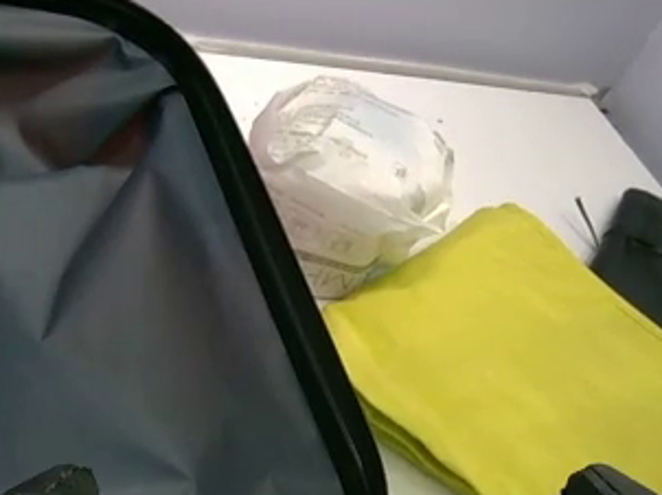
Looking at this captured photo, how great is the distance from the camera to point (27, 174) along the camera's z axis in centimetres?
53.0

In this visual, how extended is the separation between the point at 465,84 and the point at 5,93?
1.770ft

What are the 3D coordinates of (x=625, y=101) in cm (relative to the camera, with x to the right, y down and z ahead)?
(35.5, -17.3, 104.8)

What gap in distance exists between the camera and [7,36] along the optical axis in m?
0.513

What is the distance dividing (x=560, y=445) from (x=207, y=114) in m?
0.298

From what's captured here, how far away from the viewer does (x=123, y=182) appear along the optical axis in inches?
20.18

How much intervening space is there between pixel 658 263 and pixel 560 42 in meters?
0.334

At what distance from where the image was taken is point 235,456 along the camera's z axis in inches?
15.95

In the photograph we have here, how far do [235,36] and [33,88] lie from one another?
0.296 m

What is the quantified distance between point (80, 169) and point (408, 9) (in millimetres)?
439

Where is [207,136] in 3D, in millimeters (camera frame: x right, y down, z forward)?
(-68, -59, 489)

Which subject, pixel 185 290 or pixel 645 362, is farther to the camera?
pixel 645 362

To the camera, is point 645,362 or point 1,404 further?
point 645,362

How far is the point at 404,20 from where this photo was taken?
2.838ft

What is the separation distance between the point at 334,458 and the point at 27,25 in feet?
1.035

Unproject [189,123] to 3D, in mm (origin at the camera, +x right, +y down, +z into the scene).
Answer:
(-80, -68, 503)

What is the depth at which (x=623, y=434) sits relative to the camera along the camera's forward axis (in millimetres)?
564

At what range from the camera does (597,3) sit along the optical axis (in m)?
0.950

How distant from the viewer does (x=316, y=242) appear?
53.6 centimetres

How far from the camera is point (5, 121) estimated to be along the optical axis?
0.539 metres
